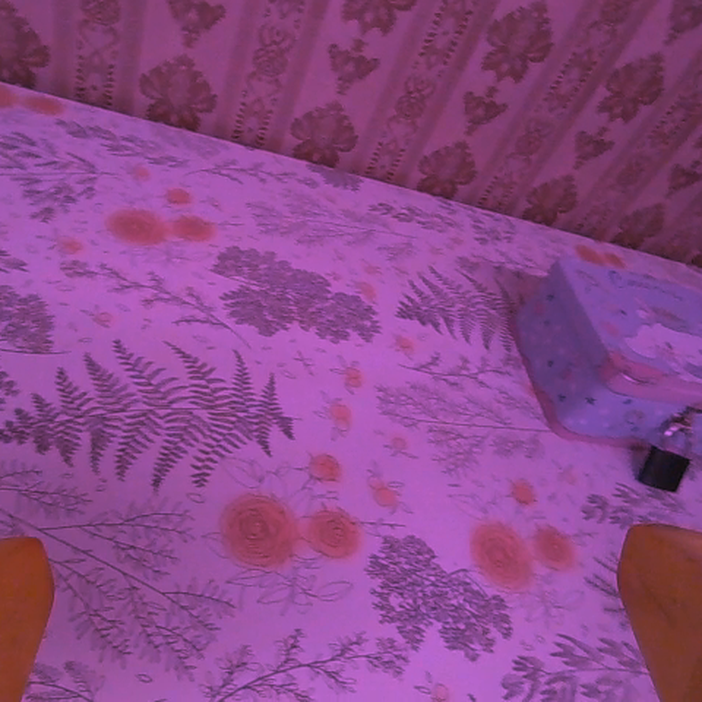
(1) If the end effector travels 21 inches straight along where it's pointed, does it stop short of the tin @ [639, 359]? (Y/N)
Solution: N.
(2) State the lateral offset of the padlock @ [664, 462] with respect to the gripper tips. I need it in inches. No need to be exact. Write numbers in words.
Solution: Right by ten inches.
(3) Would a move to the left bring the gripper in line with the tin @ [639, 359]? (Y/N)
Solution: N.
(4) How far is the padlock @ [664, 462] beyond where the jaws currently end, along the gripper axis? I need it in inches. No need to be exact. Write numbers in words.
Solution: Eleven inches.
